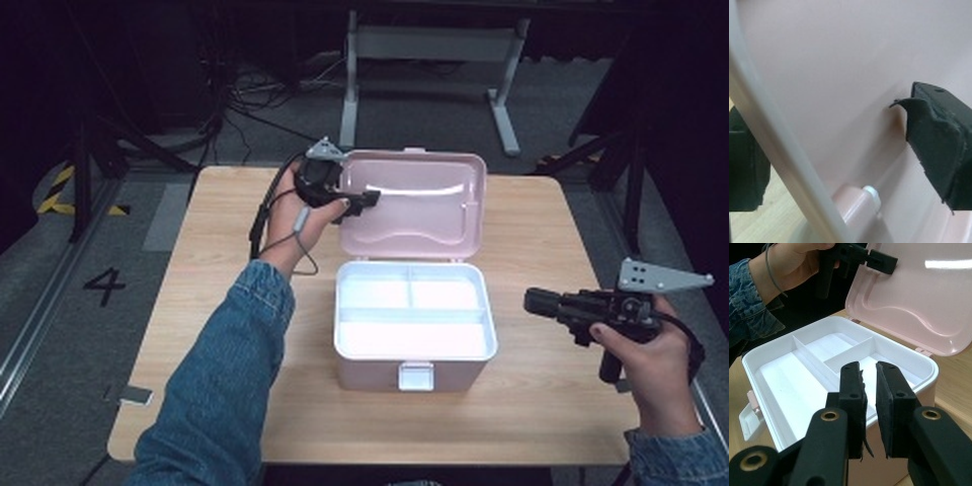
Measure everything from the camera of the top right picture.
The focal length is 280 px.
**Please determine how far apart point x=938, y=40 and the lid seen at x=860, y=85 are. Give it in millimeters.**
Close to 75 millimetres.

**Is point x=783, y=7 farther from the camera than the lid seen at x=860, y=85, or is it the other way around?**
The lid seen at x=860, y=85 lies farther out.

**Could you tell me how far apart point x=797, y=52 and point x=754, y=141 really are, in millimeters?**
I get 35 millimetres.

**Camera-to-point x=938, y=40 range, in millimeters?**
That's 163 millimetres.

